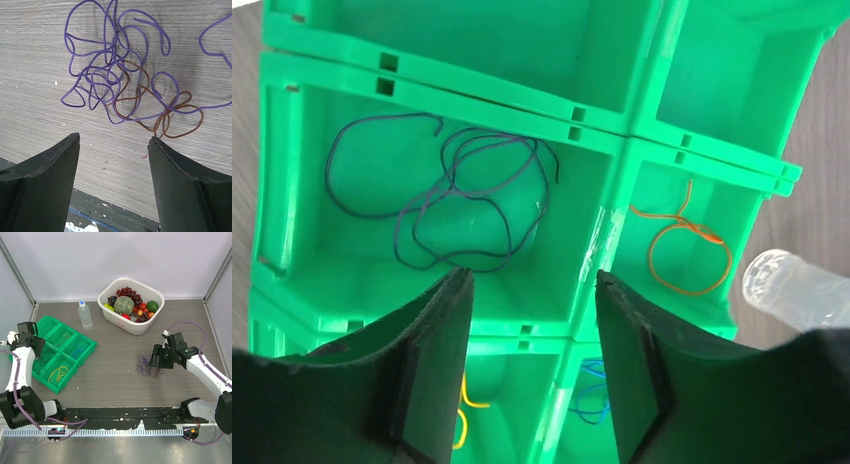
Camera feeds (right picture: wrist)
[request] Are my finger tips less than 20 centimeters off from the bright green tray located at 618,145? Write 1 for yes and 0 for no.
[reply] 1
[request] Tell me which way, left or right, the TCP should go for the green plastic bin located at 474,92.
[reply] Left.
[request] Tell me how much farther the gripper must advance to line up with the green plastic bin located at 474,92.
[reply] About 7.3 centimeters.
